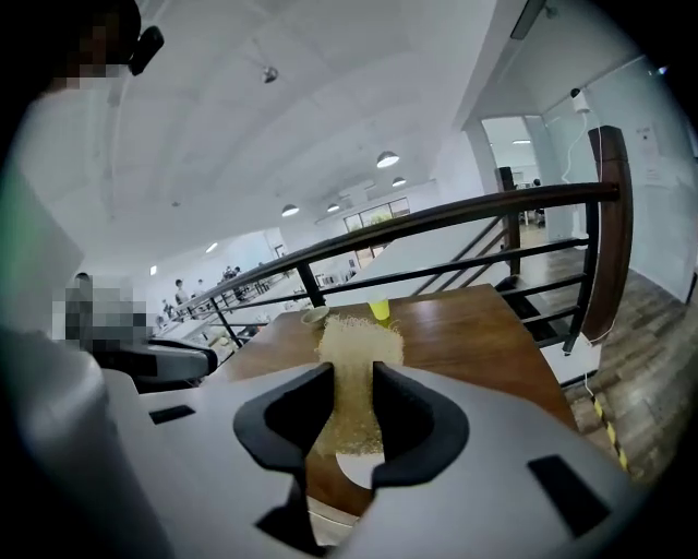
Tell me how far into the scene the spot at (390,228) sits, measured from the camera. Approximately 0.64 meters
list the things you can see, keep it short A gripper, a pale yellow spongy piece, a brown table, a yellow-green cup, a small pale bowl-like container, a dark railing, ceiling lamps and people in the background.
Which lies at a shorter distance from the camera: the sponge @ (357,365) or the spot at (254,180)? The sponge @ (357,365)
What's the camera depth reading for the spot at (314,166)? Approximately 4.14 meters
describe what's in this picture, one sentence A black-jawed gripper holds a pale yellow, sponge-like piece over a brown table beside a railing, with a large white-walled office behind.
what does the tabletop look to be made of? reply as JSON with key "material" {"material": "wood"}
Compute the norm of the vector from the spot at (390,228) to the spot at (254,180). Approximately 4.83 meters
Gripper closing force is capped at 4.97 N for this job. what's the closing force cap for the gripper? 4.97 N
